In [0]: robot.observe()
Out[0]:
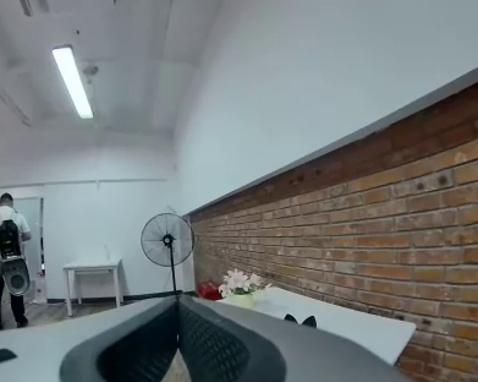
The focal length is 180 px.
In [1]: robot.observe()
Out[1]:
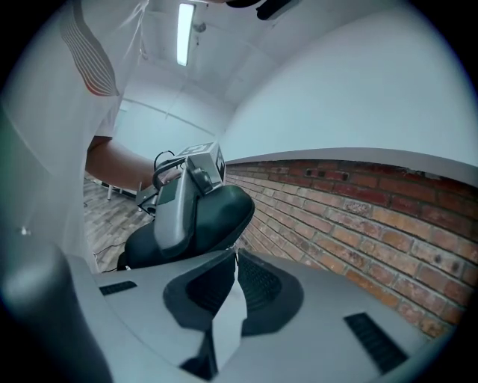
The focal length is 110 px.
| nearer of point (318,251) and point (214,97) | point (318,251) |
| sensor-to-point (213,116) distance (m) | 2.45 |
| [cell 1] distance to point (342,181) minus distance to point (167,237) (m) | 0.32 |
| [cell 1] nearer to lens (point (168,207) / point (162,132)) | point (168,207) |
